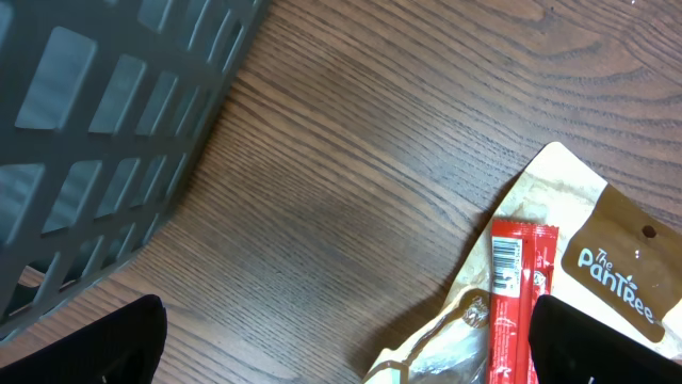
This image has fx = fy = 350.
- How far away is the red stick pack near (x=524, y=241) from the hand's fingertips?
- 5.6 inches
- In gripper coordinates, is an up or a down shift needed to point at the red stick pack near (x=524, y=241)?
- Down
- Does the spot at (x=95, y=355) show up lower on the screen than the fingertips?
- Yes
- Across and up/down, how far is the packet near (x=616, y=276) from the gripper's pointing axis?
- Right by 6.2 inches / down by 2.3 inches
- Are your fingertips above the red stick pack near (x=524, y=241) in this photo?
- No
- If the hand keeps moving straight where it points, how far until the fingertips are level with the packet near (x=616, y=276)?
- 3.3 inches
